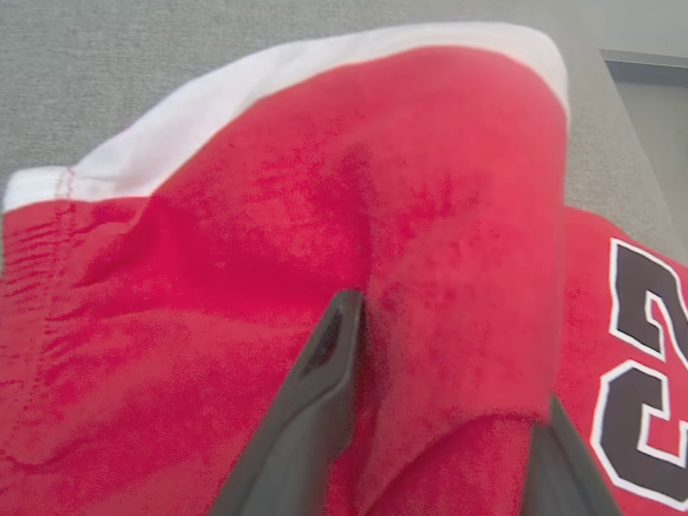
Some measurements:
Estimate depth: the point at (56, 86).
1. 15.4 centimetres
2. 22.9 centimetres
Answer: 2
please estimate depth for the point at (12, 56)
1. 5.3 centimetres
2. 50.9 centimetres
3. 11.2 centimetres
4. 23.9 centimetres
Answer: 4
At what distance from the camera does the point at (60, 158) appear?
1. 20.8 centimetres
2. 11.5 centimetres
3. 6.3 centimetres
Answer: 1
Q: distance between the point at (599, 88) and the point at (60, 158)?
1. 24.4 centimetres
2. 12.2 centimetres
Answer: 1
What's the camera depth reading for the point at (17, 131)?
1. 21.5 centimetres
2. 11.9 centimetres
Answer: 1
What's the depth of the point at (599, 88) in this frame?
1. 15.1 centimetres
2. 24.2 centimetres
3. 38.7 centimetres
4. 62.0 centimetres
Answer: 2
